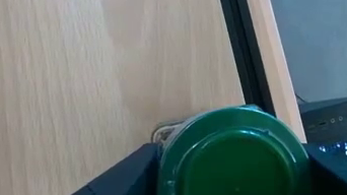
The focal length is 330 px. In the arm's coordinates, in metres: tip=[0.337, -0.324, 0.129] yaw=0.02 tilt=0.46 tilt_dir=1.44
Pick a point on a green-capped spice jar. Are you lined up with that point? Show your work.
Green-capped spice jar: at (234, 186)
Spot straight below the gripper: (230, 156)
Error right in the image ≈ -0.003 m
Error up in the image ≈ -0.006 m
Image right, in the arm's axes = (cos(yaw), sin(yaw)) = (cos(0.02), sin(0.02)) = (1.000, 0.020)
Image up, in the arm's axes = (-sin(yaw), cos(yaw)) = (-0.020, 1.000)
Move = error right × image right + error up × image up = -0.003 × (1.000, 0.020) + (-0.006) × (-0.020, 1.000) = (-0.003, -0.006) m
Goal = tip + move = (0.337, -0.324) + (-0.003, -0.006) = (0.334, -0.330) m
Length of the move = √((-0.003)² + (-0.006)²) = 0.007 m
Lined up (within 0.02 m)? 0.007 < 0.02, so yes
